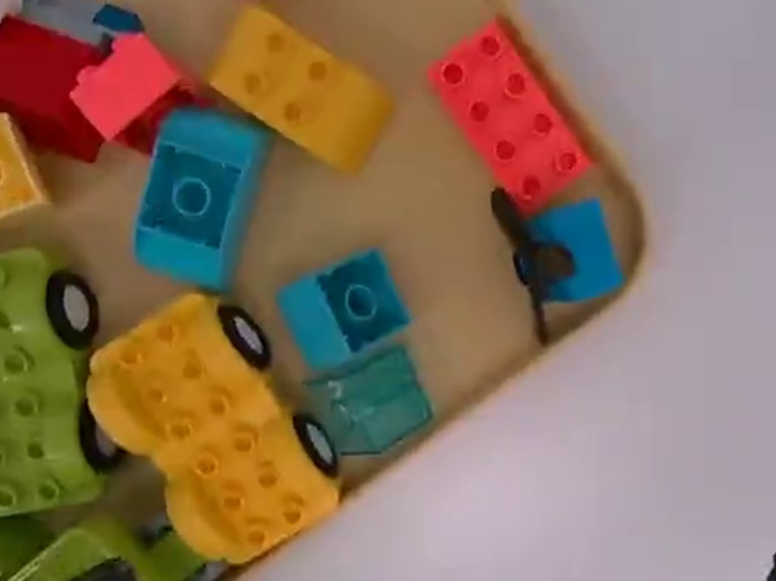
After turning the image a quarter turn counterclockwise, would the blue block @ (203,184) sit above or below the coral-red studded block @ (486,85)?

below

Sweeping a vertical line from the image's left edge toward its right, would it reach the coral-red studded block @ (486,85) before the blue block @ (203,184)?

no

